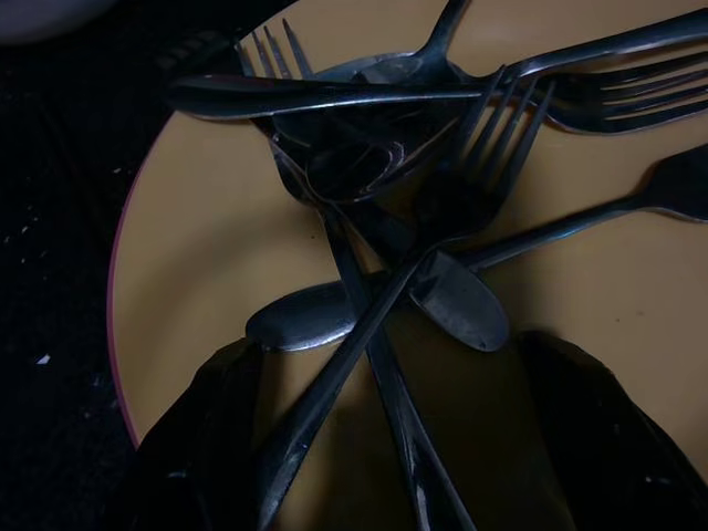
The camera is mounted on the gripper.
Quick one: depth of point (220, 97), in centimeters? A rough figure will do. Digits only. 13
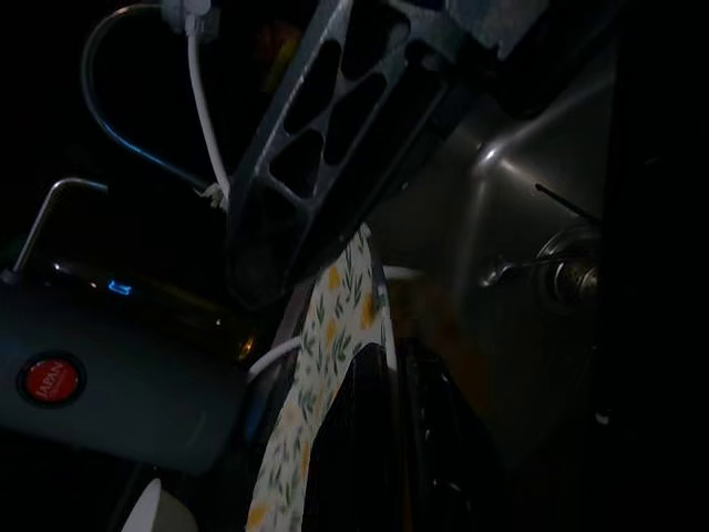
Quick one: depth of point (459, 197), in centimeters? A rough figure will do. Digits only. 57
